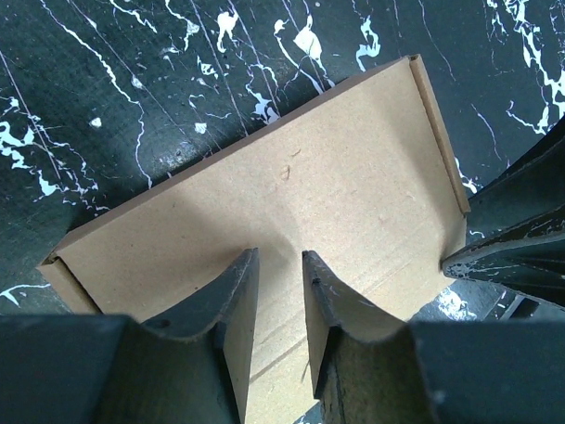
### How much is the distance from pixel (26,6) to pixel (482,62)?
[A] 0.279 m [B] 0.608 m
[A] 0.279 m

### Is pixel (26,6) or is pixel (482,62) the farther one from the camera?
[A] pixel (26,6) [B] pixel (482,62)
[B] pixel (482,62)

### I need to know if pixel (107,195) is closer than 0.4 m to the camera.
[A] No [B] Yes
[B] Yes

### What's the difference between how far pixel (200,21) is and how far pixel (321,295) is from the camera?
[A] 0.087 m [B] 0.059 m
[A] 0.087 m

